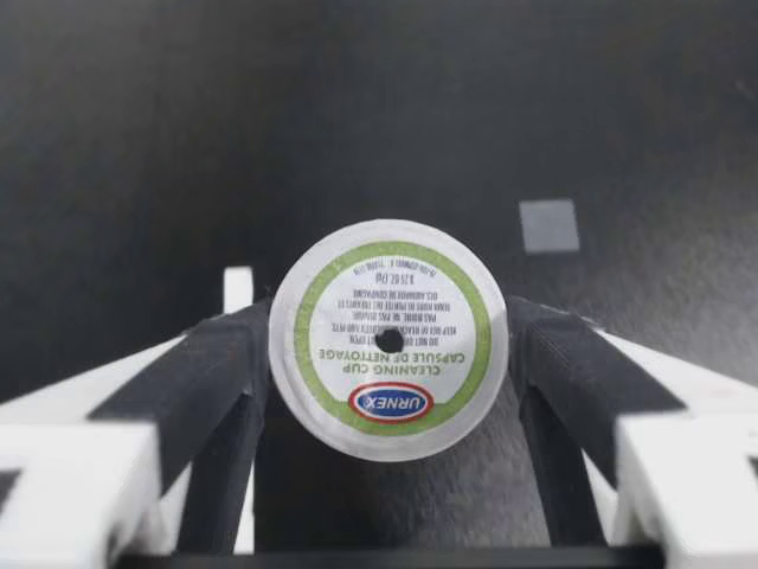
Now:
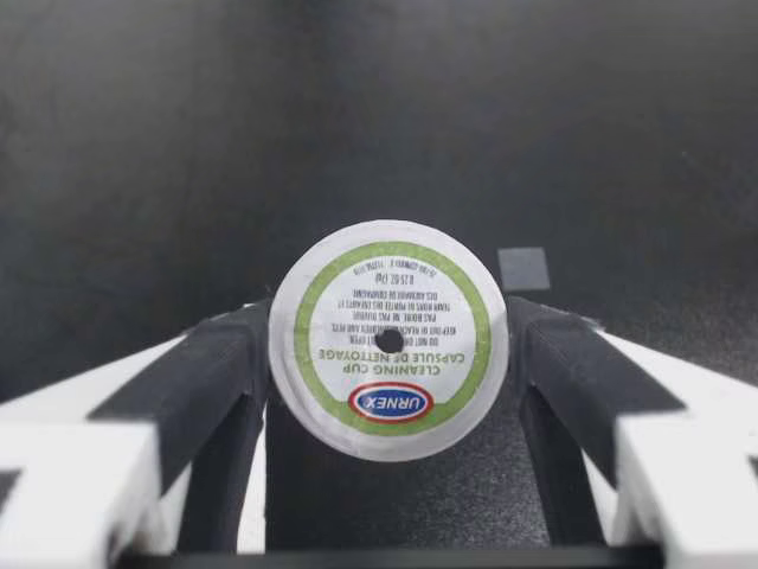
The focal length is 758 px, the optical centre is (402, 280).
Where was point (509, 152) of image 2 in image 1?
[535, 84]
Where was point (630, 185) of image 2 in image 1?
[676, 124]
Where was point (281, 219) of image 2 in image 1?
[266, 168]
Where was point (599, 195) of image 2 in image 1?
[640, 136]
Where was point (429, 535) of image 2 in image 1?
[438, 539]
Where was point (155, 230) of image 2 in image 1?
[120, 181]
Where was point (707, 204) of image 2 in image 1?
out of view
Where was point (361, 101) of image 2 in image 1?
[360, 20]
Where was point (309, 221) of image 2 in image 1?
[300, 169]
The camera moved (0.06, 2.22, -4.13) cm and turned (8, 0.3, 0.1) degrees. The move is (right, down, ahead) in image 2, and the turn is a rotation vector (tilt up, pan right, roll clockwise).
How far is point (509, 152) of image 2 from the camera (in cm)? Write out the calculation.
Same point in image 1: (535, 84)
Lens distortion: small
Without the rotation = (535, 84) rotated by (-8, -0.3, -0.1) degrees = (527, 194)
Shift in y = 194 - 152 = 42 px
Pixels from centre = 194 - 280 = -86 px
Depth = (focal length * move down - pixels from centre * move ahead) / shift = (758 * 2.22 - (-86) * (-4.13)) / 42 = (1682.76 - 355.18) / 42 = 1327.58 / 42 = 31.6 cm
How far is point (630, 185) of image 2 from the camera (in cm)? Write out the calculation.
Same point in image 1: (676, 124)
Lens distortion: small
Without the rotation = (676, 124) rotated by (-8, -0.3, -0.1) degrees = (666, 232)
Shift in y = 232 - 185 = 47 px
Pixels from centre = 232 - 280 = -48 px
Depth = (focal length * move down - pixels from centre * move ahead) / shift = (758 * 2.22 - (-48) * (-4.13)) / 47 = (1682.76 - 198.24) / 47 = 1484.52 / 47 = 31.6 cm
